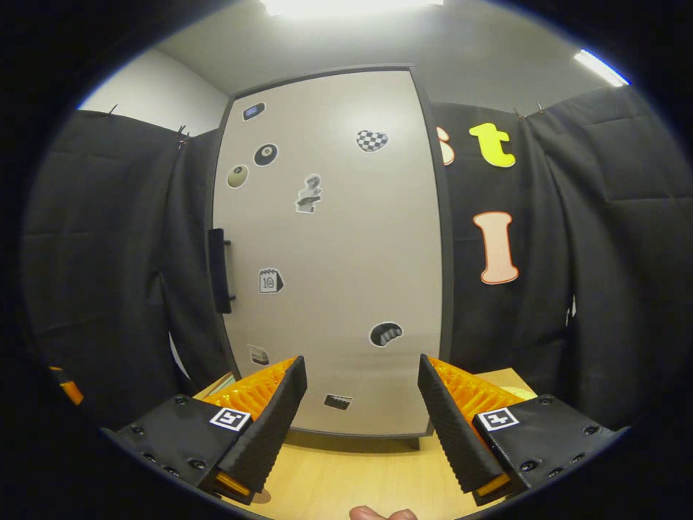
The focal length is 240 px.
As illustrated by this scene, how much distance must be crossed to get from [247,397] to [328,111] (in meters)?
0.409

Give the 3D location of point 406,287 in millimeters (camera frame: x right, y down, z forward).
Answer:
(81, 42, 302)

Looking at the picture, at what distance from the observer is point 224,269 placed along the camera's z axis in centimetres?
31.3

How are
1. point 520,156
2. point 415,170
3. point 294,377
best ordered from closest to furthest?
point 294,377 → point 415,170 → point 520,156

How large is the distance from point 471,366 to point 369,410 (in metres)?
0.744

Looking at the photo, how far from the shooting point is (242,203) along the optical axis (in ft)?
1.091

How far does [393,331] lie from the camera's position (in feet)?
1.020

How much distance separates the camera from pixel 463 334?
0.856 m

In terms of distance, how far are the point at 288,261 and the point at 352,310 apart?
121 millimetres

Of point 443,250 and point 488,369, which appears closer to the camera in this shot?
point 443,250

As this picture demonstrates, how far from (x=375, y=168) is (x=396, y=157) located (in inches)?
1.40

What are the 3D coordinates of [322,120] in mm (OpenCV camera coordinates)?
(-43, -251, 304)

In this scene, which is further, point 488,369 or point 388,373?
point 488,369

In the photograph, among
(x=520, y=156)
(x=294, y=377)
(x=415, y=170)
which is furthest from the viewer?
(x=520, y=156)

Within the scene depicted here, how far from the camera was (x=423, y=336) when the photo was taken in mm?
304

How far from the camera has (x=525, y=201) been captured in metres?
0.715

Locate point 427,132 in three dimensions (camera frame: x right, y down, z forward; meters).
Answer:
(0.116, -0.217, 0.278)

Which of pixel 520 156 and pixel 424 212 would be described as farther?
pixel 520 156

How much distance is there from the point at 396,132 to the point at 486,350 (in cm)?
98.7

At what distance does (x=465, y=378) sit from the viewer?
3.73 inches

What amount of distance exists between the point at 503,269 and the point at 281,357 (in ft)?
2.858

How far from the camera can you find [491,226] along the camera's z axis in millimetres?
793

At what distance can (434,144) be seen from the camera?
0.911 ft
